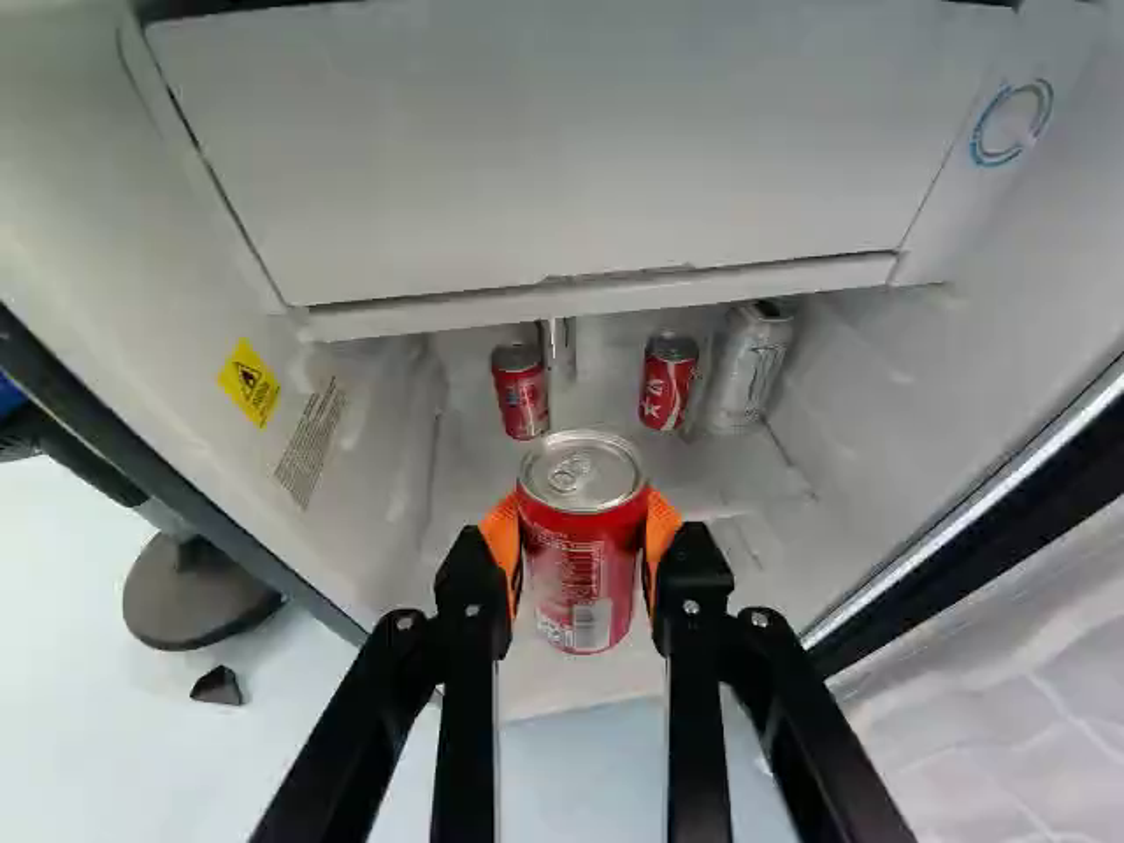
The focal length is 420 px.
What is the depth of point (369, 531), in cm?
28.5
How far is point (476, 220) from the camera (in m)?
0.187
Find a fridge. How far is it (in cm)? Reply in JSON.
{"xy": [201, 227], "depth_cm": 16.1}
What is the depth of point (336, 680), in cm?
67.0
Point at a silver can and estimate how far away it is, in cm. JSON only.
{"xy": [756, 334], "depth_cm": 39.0}
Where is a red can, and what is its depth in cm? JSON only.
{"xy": [517, 364], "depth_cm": 40.9}
